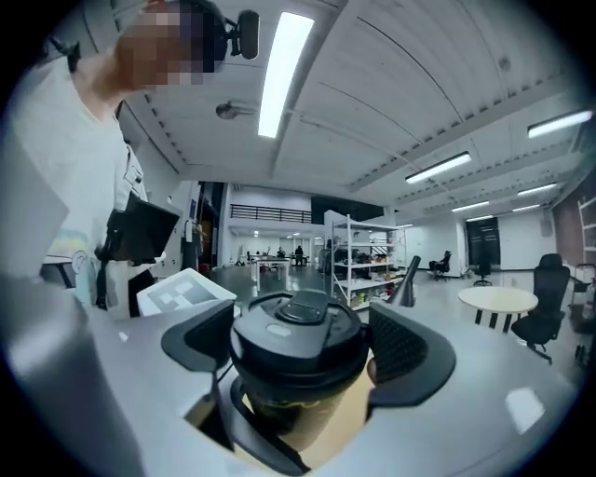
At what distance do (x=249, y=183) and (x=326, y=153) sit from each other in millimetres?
1688

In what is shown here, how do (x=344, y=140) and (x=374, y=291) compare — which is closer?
(x=344, y=140)

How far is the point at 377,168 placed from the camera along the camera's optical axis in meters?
2.33

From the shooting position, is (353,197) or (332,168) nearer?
(332,168)

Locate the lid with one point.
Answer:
(296, 333)

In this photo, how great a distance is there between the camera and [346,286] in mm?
2537

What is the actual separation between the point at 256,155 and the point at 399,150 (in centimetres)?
230.7

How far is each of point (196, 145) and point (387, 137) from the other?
292.5 cm

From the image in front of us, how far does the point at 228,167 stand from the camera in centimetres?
254.5

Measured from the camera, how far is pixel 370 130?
4.889 feet

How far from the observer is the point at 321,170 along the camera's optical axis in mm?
2574

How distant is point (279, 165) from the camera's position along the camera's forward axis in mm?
2190

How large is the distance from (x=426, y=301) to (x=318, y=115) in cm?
418.2

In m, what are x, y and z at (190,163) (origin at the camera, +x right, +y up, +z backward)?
(-2.187, 1.456, -2.191)

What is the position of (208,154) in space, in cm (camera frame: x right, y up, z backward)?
(-163.4, 146.0, -201.8)

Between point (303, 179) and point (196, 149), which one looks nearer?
point (196, 149)

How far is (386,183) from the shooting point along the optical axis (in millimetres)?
2778

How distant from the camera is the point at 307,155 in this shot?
2.12m
